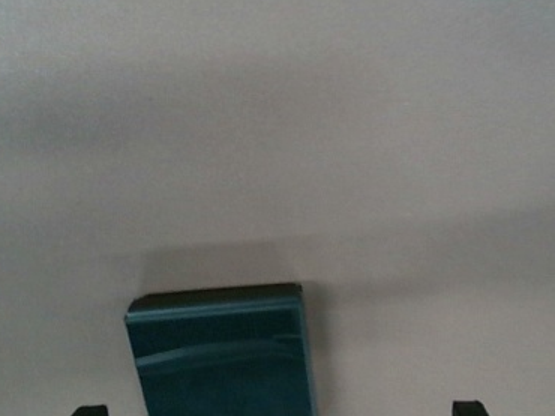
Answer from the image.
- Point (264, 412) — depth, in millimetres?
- Its depth is about 238 millimeters.
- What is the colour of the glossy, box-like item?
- It is dark teal.
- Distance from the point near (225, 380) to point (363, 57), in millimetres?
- Best guess: 136 millimeters.
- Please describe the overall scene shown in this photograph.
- The photograph shows a glossy, box-like object with straight edges resting on a plain, pale surface, partly cut off by the bottom of the frame. Soft shadows fall across the surface, and the tips of what appears to be a gripper are visible along the bottom edge.
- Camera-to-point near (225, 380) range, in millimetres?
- I'd say 234 millimeters.
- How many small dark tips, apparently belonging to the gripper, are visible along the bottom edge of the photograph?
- There are two such tips visible.
